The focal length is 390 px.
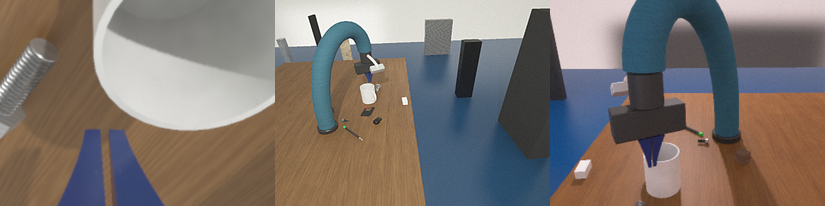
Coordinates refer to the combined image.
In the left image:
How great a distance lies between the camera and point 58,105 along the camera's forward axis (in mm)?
274

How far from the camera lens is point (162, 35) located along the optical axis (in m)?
0.217

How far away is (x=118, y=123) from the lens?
291 millimetres

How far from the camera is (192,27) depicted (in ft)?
0.716

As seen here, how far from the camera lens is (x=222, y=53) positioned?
0.631ft

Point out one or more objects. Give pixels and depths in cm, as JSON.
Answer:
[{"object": "bolt", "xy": [12, 89], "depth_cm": 23.1}, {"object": "mug", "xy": [195, 9], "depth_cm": 22.8}]

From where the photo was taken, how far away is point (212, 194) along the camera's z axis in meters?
0.357
